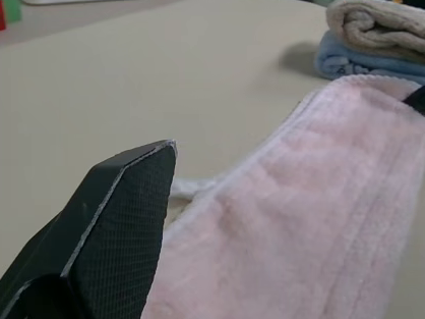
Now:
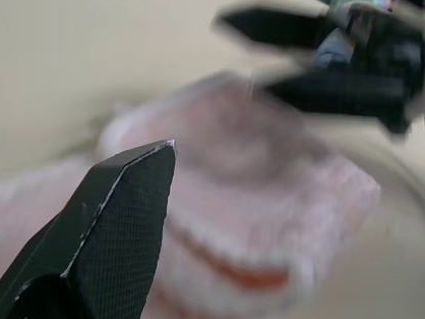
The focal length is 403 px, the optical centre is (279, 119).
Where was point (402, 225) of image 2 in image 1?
out of view
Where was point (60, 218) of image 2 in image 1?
on the gripper
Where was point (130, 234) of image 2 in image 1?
on the gripper
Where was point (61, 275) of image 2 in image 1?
on the gripper
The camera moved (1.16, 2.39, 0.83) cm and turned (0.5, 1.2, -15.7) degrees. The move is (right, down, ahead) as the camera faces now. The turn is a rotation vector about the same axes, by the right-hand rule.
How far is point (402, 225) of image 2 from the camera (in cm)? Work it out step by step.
In image 1: out of view, so can't triangulate
Depth by eye ≈ 26.8 cm
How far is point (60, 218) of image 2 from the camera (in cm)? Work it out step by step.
In image 1: it moves with the camera, so can't triangulate
Depth by eye ≈ 6.4 cm
